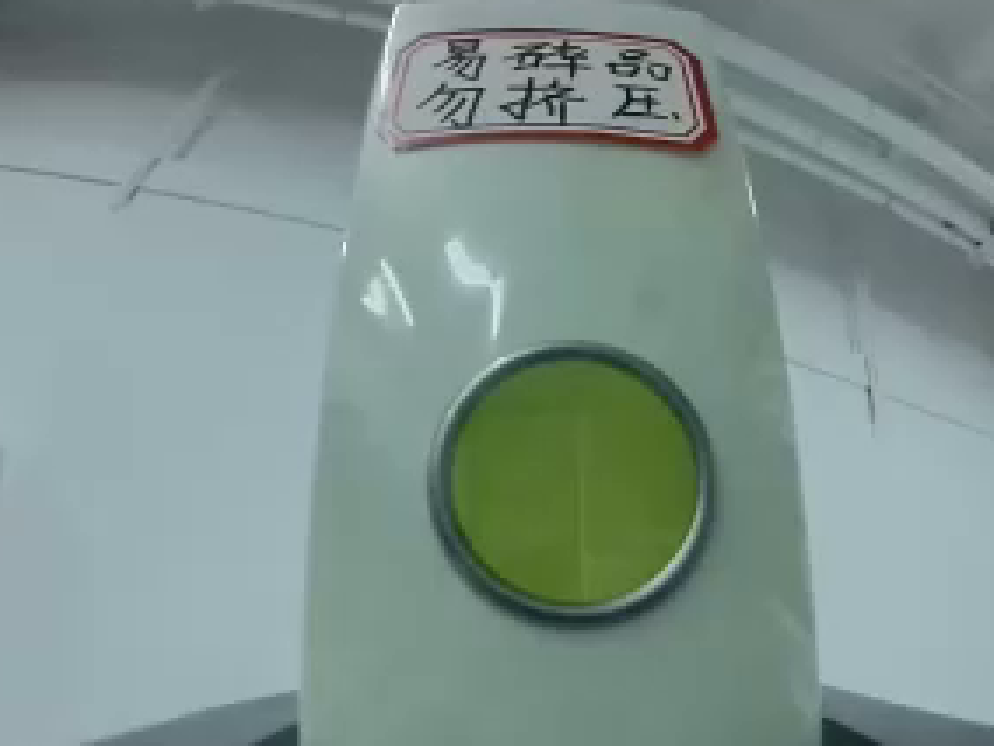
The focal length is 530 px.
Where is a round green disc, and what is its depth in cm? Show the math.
Pixel: (568, 481)
Opposite edges: (574, 351), (574, 618)
Size in the image = 618 - 351 = 267 px
Real size ≈ 4.0 cm
Distance = focal length × real size / size in the image = 530 × 4.0 / 267 = 7.9 cm
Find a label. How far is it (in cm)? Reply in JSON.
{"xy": [544, 92], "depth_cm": 10.0}
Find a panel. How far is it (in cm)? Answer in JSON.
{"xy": [561, 719], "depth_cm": 6.7}
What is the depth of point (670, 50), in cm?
10.5
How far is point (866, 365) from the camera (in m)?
1.68
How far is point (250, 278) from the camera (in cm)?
128.4
